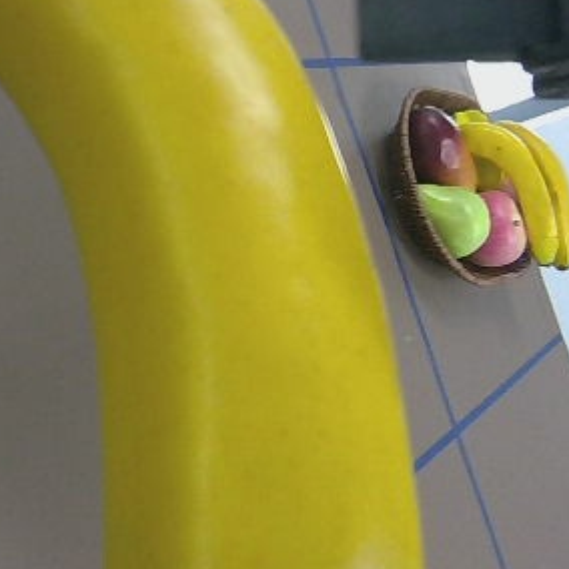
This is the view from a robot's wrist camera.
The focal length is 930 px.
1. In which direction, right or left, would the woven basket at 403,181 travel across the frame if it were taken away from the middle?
Right.
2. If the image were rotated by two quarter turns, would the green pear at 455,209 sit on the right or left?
Left.
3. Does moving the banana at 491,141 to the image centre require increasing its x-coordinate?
No.
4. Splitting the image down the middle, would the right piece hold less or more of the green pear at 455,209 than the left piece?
More.
